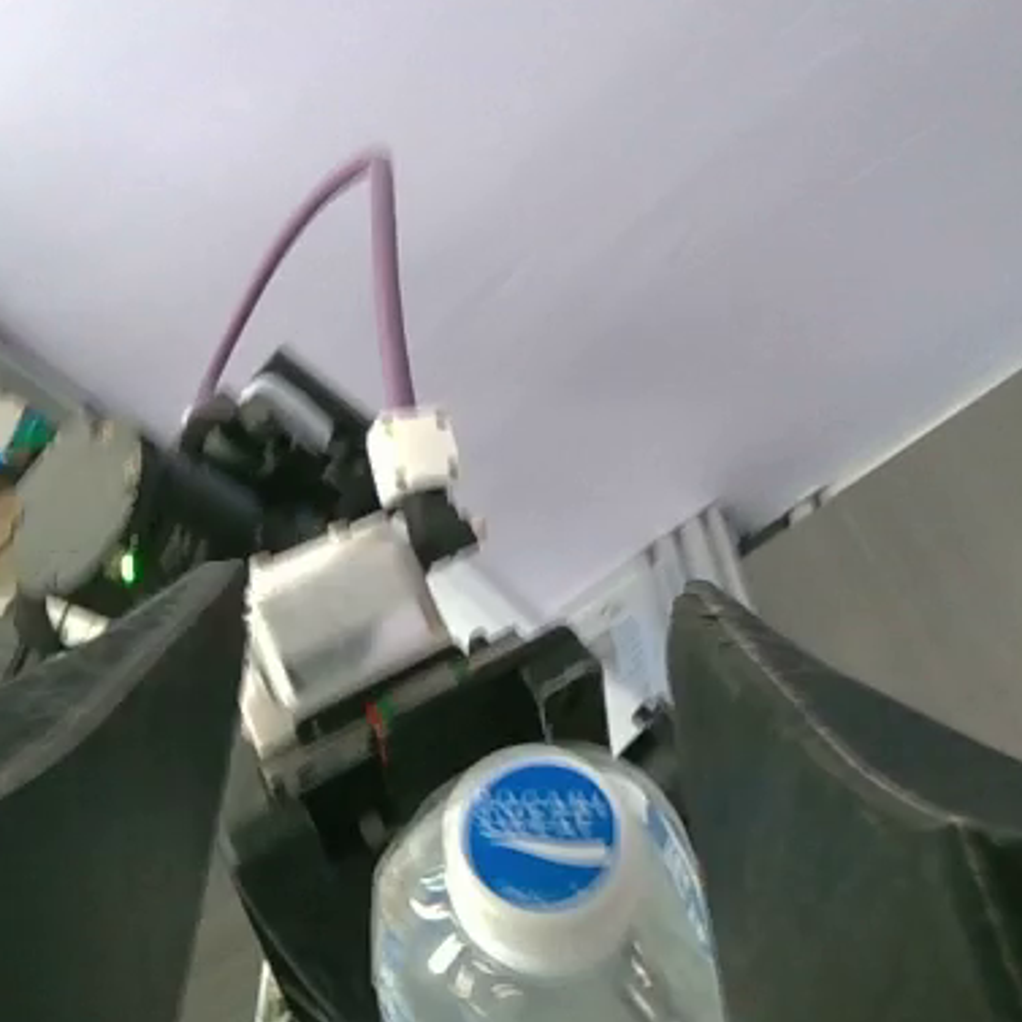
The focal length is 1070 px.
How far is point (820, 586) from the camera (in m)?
0.793
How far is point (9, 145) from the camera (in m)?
0.745
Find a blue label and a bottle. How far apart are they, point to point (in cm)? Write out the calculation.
Blue label: pixel (538, 830), depth ≈ 17.1 cm
Bottle: pixel (543, 966), depth ≈ 16.8 cm
Gap across the image ≈ 2.1 cm
Depth gap = 17.1 - 16.8 = 0.3 cm
Total distance = √(gap across the image² + depth gap²) = √(2.1² + 0.3²) = 2.1 cm
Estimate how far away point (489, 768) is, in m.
0.179
